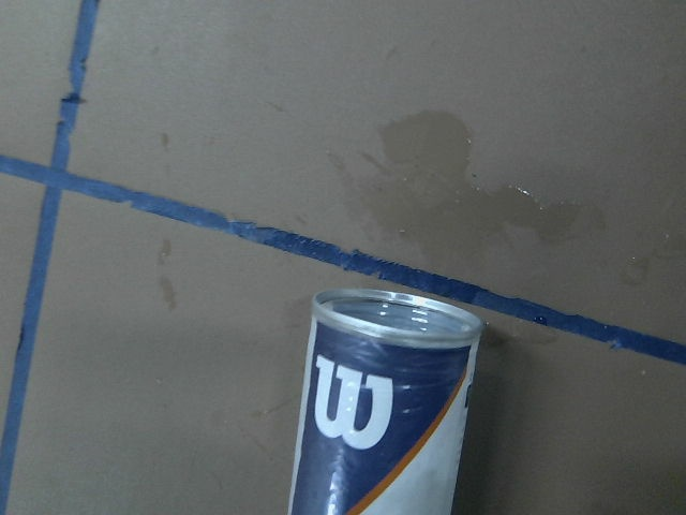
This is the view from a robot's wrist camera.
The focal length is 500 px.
Comparing the spot at pixel (105, 355) and the spot at pixel (598, 128), the smaller distance from the camera belongs to the spot at pixel (598, 128).
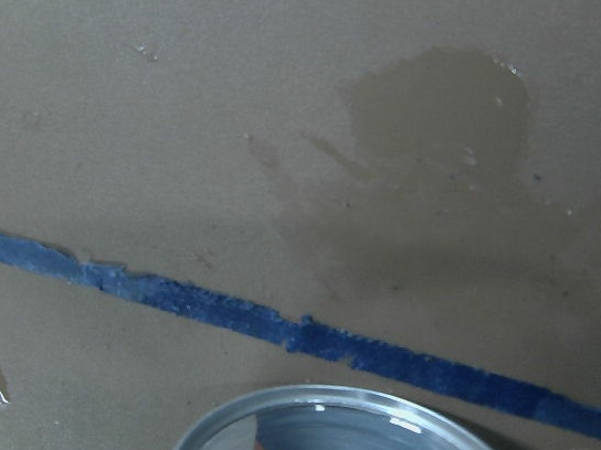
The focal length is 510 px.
Comparing the spot at pixel (16, 65) and the spot at pixel (516, 39), the smaller distance from the camera belongs to the spot at pixel (516, 39).
